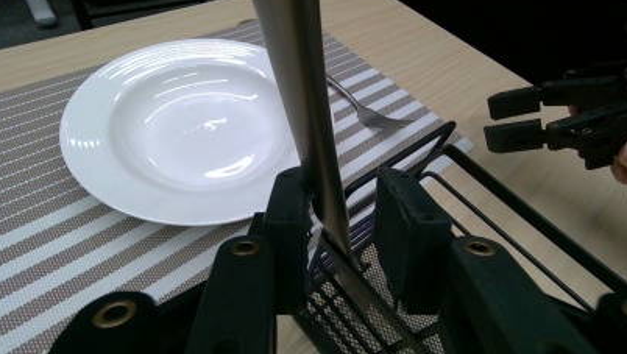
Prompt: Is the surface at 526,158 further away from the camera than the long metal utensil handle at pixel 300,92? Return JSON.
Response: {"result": true}

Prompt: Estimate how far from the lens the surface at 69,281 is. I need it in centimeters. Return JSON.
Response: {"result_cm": 22}

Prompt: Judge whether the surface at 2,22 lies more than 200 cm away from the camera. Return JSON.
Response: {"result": false}

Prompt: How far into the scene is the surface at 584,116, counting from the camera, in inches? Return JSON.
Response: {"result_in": 9}

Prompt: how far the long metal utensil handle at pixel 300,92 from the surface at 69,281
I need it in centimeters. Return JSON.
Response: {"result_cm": 24}

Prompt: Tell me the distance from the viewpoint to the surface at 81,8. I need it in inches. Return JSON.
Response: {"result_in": 35}

